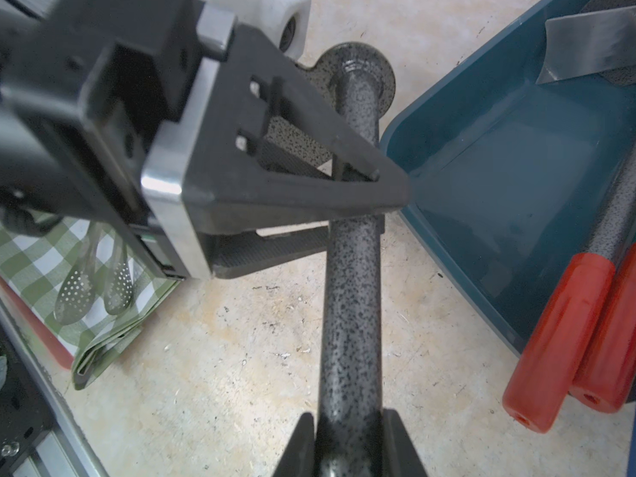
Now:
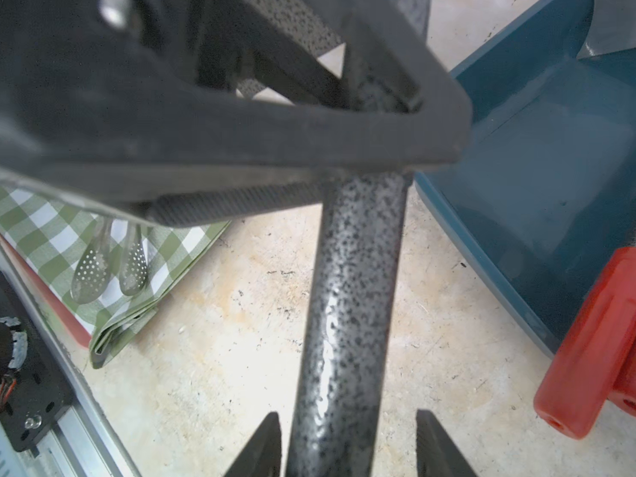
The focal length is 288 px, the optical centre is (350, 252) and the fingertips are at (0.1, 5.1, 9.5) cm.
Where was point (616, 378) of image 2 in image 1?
[575, 374]
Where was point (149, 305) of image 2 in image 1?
[134, 323]
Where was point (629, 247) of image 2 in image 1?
[584, 253]
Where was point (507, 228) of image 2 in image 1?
[480, 239]
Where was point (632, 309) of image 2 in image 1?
[587, 309]
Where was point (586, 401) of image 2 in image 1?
[548, 396]
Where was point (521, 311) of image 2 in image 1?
[492, 317]
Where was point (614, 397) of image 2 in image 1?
[575, 392]
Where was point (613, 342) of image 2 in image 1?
[570, 340]
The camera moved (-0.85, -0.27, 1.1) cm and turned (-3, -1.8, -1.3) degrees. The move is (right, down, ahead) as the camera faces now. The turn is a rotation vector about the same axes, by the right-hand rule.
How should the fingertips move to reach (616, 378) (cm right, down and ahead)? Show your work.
Same point in image 1: (575, 374)
Lens distortion: small
Without the rotation = (575, 374) rotated by (3, 1.8, 1.3) degrees = (582, 365)
Disparity in x = 582 - 616 = -34 px
Pixels from centre = 582 - 350 = 232 px
Depth = (focal length * move right - pixels from centre * move ahead) / disparity = (288 * (-0.85) - 232 * 1.1) / (-34) = (-244.8 - 255.2) / (-34) = -500 / (-34) = 14.7 cm
Right of the camera ≈ 13.6 cm
Down from the camera ≈ 6.0 cm
From the fingertips = (right, down, depth) - fingertips = (13.6, 6.0, 14.7) - (0.1, 5.1, 9.5) = (13.5, 0.9, 5.2) cm
Would the fingertips close on that exact spot? no
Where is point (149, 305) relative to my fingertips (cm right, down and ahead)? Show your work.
Same point in image 1: (134, 323)
Lens distortion: small
Without the rotation = (134, 323) rotated by (3, 1.8, 1.3) degrees = (149, 301)
Disparity in y = 301 - 305 = -4 px, too small to triangulate
Depth by eye ≈ 27.8 cm
Right of the camera ≈ -19.4 cm
Down from the camera ≈ 4.7 cm
From the fingertips = (right, down, depth) - fingertips = (-19.4, 4.7, 27.8) - (0.1, 5.1, 9.5) = (-19.5, -0.4, 18.3) cm
Would the fingertips close on that exact spot? no
